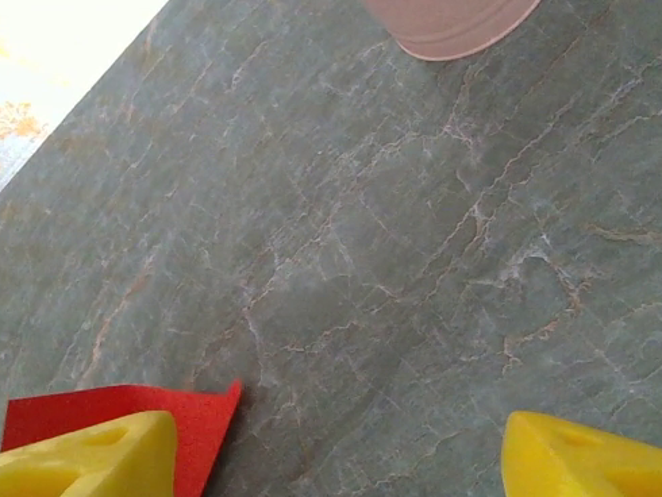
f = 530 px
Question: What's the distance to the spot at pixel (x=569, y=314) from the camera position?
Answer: ~0.189 m

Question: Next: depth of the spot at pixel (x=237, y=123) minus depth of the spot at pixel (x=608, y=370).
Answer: ~0.172 m

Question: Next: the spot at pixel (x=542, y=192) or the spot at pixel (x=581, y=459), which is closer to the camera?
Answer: the spot at pixel (x=581, y=459)

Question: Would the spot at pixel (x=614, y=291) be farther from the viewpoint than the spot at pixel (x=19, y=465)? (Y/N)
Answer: Y

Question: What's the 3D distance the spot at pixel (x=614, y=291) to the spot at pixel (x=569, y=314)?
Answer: ~0.017 m

